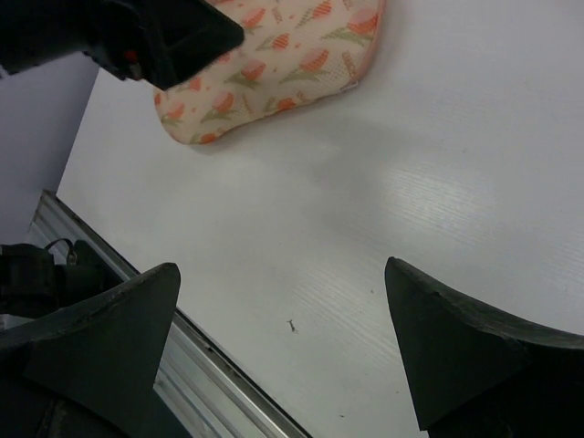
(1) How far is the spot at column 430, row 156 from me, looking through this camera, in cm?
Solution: About 31.1 cm.
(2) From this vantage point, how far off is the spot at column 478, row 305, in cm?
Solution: It's about 9.4 cm away.
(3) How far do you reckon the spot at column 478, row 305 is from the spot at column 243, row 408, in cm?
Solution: ~35.1 cm
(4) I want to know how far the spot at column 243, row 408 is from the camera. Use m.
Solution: 0.380 m, roughly.
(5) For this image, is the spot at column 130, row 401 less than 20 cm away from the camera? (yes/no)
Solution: Yes.
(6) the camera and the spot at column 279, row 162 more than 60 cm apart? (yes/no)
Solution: No.
